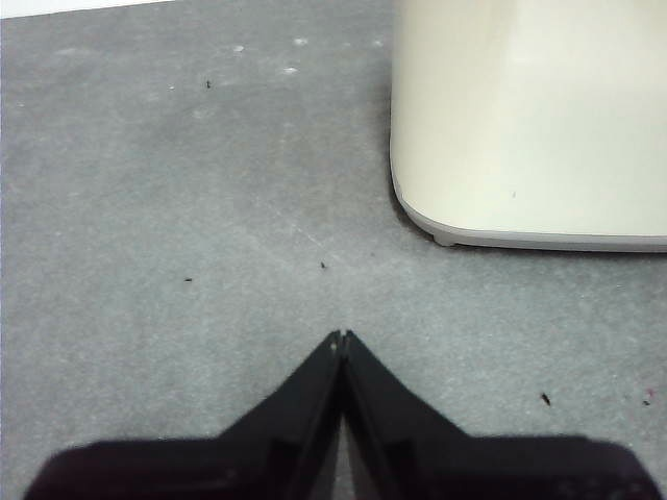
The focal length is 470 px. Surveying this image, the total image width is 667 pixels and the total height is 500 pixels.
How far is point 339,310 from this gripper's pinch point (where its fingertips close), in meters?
0.101

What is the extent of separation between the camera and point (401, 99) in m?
0.232

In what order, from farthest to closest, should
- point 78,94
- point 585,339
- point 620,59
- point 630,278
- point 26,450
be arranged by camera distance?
1. point 78,94
2. point 630,278
3. point 585,339
4. point 26,450
5. point 620,59

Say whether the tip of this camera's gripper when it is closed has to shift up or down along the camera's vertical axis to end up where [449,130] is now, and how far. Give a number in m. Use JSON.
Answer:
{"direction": "up", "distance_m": 0.079}

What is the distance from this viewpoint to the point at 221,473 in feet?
0.173

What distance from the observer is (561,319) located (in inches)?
8.76

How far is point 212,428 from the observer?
0.193 metres

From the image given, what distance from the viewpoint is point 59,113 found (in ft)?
1.320

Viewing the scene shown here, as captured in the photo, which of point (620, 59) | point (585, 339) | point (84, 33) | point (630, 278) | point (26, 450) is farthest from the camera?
point (84, 33)

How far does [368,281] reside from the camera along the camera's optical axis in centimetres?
24.6

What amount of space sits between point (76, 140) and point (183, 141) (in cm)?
8.5

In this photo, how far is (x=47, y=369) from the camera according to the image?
0.218 meters

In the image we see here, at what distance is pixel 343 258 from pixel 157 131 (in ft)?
0.677

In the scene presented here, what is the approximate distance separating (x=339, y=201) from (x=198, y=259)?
0.092 metres

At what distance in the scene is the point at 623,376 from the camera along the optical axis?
20.0 centimetres

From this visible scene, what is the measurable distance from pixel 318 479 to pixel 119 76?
46.0cm

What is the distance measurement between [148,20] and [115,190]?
0.343m

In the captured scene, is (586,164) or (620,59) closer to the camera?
(620,59)

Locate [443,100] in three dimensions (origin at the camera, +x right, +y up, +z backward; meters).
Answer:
(0.043, 0.063, -0.198)

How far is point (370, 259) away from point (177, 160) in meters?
0.170

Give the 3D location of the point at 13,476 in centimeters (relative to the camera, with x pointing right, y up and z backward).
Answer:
(-12.8, -8.8, -18.4)

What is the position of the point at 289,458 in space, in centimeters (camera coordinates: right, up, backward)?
(-0.7, -2.9, -6.7)

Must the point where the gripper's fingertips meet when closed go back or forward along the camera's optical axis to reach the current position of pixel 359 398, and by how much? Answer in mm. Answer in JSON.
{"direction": "back", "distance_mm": 40}

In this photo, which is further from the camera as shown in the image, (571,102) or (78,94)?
(78,94)

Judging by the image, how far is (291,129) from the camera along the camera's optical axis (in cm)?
36.3

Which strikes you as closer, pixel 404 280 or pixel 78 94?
pixel 404 280

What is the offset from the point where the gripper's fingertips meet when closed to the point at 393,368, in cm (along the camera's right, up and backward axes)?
(2.3, -2.5, -7.6)
